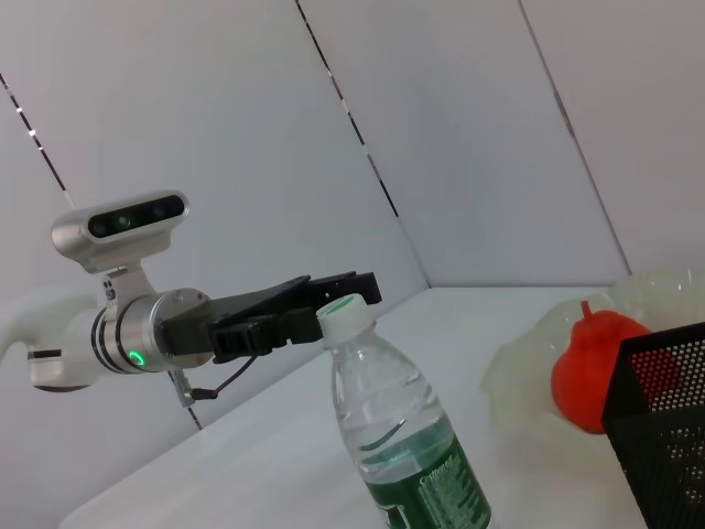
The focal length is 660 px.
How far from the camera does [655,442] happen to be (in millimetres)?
268

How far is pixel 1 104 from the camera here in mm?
811

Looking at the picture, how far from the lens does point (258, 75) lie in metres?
0.935

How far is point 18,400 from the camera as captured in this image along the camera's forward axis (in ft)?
2.677

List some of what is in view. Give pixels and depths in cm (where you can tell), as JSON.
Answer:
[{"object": "red-orange orange", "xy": [586, 369], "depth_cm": 45.4}, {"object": "pale-green fruit plate", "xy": [518, 369], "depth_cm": 52.8}, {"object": "black mesh pen holder", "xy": [666, 419]}, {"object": "bottle", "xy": [404, 440], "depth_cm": 36.2}]

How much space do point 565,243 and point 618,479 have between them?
1.208 feet

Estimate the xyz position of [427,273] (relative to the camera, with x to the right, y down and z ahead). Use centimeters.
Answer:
(10.6, 1.2, 103.5)

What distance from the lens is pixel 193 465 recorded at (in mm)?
777

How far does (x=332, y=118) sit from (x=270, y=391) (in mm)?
403

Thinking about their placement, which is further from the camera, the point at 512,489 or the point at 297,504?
the point at 297,504

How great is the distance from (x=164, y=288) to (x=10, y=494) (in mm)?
304

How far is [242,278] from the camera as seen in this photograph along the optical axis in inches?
36.62

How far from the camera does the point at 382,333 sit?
932 millimetres

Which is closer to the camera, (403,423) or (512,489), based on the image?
(403,423)

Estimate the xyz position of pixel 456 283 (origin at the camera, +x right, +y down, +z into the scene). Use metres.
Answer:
(0.142, 0.026, 0.976)

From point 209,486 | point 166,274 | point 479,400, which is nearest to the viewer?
point 479,400

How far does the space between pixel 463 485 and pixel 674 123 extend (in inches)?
14.41

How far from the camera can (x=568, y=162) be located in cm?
67.8
